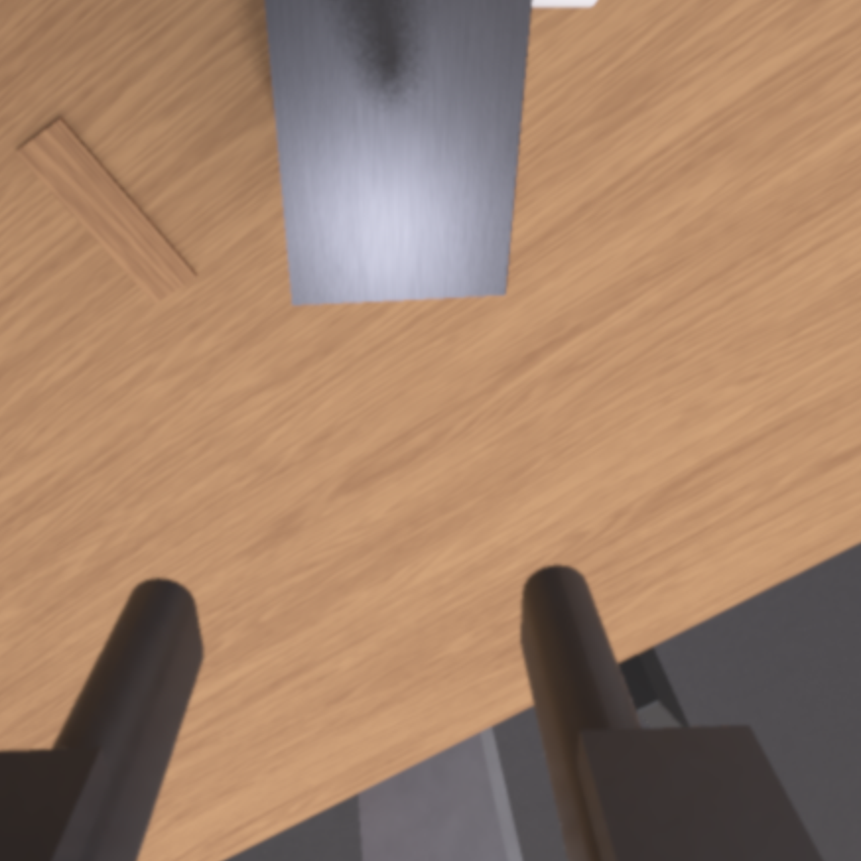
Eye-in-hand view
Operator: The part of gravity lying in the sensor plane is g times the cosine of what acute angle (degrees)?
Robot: 52
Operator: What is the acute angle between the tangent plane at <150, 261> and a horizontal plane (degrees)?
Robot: 0
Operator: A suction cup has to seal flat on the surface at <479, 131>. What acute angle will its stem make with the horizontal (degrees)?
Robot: 90
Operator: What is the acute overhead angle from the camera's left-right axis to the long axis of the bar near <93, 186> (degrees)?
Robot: 60
